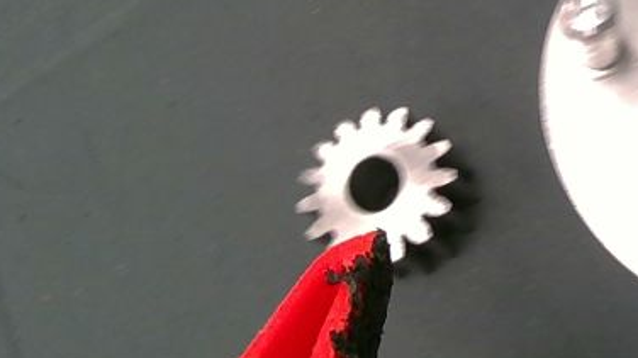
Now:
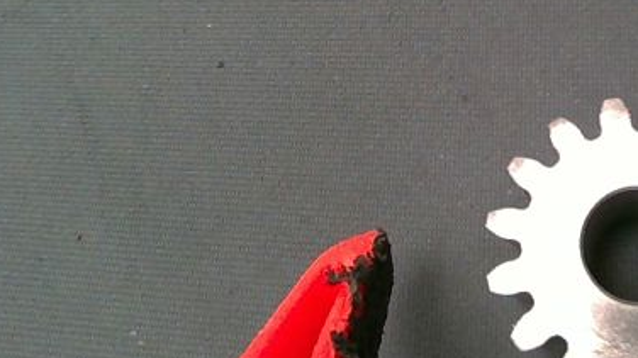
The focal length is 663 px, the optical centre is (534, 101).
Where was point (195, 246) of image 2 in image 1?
[156, 216]
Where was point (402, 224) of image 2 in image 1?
[277, 193]
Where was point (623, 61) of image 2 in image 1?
[407, 89]
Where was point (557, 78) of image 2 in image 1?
[369, 101]
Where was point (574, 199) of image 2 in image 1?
[344, 162]
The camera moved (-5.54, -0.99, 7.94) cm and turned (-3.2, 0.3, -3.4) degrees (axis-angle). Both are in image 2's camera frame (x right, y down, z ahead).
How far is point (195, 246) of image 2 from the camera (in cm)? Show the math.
Match in image 1: (156, 216)
Lens distortion: small
With the camera's turn undone = (156, 216) rotated by (3.2, -0.3, 3.4) degrees = (149, 156)
Parallax in y = 156 − 246 = -90 px
Pixels from centre = 156 − 101 = 55 px
Depth = (focal length × move down − pixels from centre × move ahead) / parallax = (663 × (-0.99) − 55 × 7.94) / (-90) = (-656.37 − 436.7) / (-90) = -1093.07 / (-90) = 12.1 cm
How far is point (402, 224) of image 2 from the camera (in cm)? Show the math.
Match in image 1: (277, 193)
Lens distortion: small
With the camera's turn undone = (277, 193) rotated by (3.2, -0.3, 3.4) degrees = (271, 140)
Parallax in x = 271 − 402 = -131 px
Pixels from centre = 271 − 534 = -263 px
Depth = (focal length × move right − pixels from centre × move ahead) / parallax = (663 × (-5.54) − (-263) × 7.94) / (-131) = (-3673.02 − (-2088.22)) / (-131) = -1584.8 / (-131) = 12.1 cm
